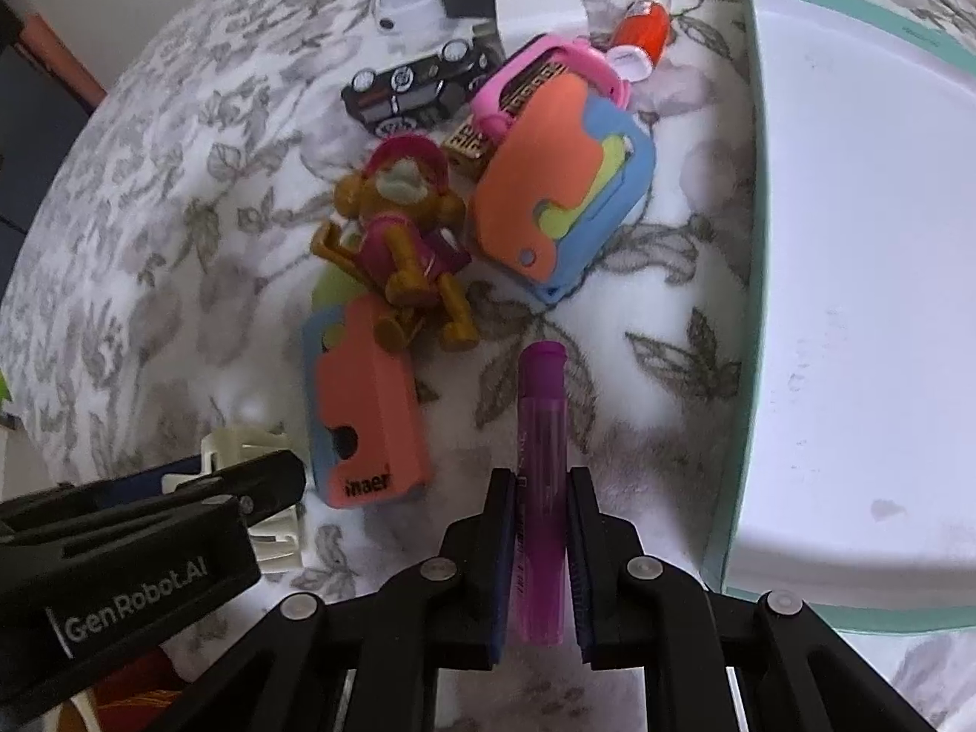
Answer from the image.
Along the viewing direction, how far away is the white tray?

Approx. 12.5 cm.

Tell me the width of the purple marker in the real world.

Approx. 1.2 cm.

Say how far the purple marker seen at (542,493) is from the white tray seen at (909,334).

Approx. 14.3 cm.

